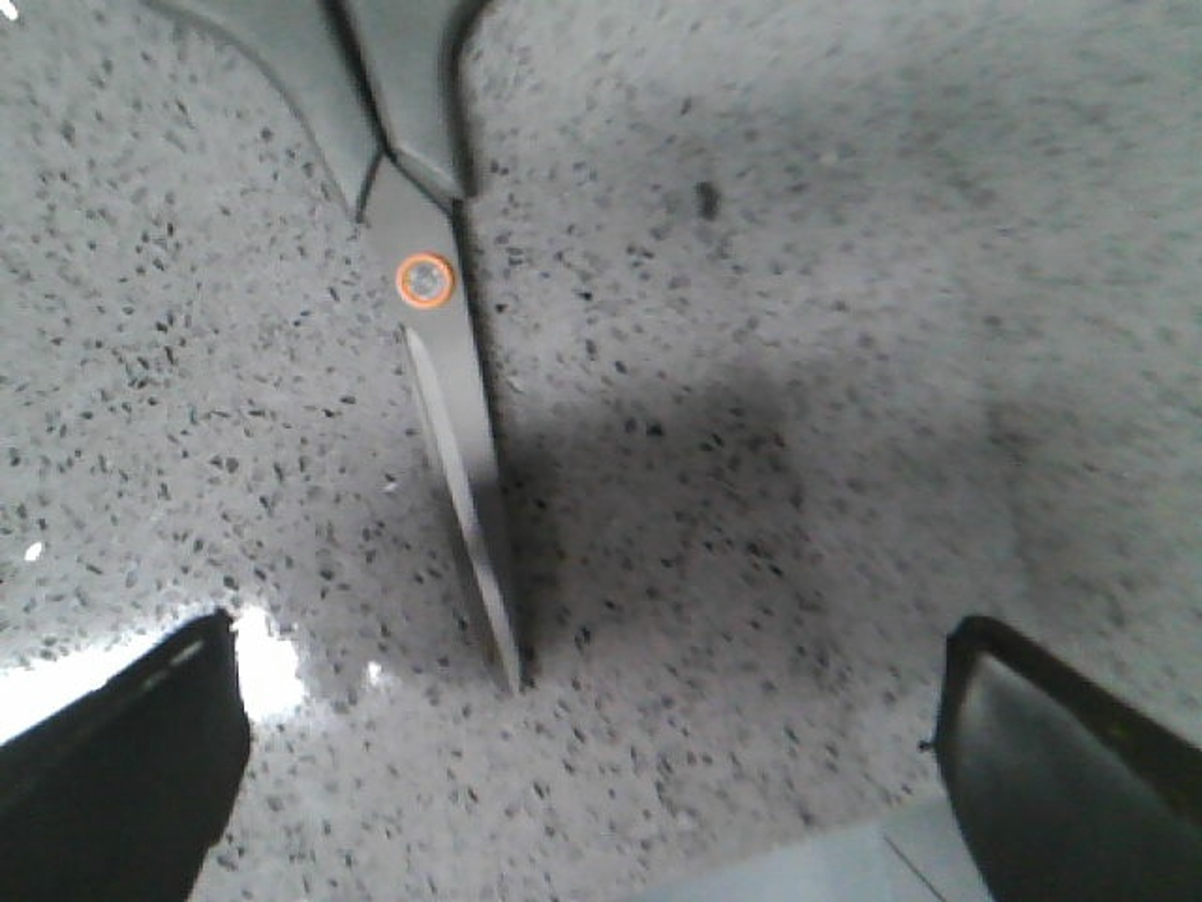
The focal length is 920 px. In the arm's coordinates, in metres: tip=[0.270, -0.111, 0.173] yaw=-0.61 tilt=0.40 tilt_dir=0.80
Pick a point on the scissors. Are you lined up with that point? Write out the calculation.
Scissors: pixel (361, 66)
Where the gripper would land: (587, 598)
Gap right in the image ≈ -0.041 m
Gap up in the image ≈ 0.106 m
Image right, in the arm's axes = (cos(yaw), sin(yaw)) = (cos(-0.61), sin(-0.61)) = (0.820, -0.573)
Image up, in the arm's axes = (-sin(yaw), cos(yaw)) = (0.573, 0.820)
Move = gap right · image right + gap up · image up = -0.041 · (0.820, -0.573) + 0.106 · (0.573, 0.820) = (0.027, 0.110) m
Goal = tip + move = (0.270, -0.111) + (0.027, 0.110) = (0.297, -0.001) m
Distance to move = √(0.027² + 0.110²) = 0.113 m
Lined up (within 0.02 m)? 0.113 ≥ 0.02, so no
